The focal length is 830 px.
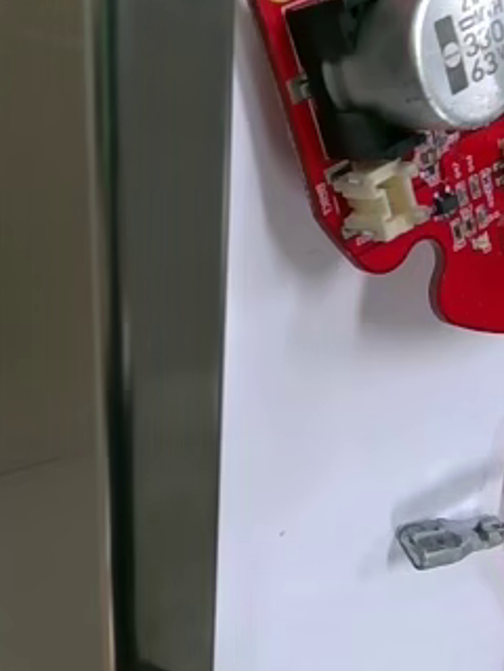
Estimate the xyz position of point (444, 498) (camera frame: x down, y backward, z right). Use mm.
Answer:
(31, -162, 36)

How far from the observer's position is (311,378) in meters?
0.13

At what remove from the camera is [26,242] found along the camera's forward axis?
0.325 ft

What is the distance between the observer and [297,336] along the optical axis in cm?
12.8

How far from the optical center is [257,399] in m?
0.13

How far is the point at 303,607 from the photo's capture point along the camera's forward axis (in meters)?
0.15

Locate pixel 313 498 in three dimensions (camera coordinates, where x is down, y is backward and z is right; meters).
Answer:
(0.027, -0.143, 0.010)

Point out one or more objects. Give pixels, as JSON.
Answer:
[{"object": "shiny metal tray", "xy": [171, 177]}, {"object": "red circuit board", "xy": [481, 219]}]

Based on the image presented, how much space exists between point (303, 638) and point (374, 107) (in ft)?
0.33

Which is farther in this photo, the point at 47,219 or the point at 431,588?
the point at 431,588

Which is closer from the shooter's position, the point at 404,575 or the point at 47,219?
the point at 47,219

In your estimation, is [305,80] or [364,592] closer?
[305,80]

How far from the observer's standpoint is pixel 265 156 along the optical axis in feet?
0.37

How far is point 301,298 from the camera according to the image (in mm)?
126

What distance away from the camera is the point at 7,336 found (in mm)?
102

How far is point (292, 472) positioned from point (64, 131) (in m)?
0.07

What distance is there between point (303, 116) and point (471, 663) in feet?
0.45
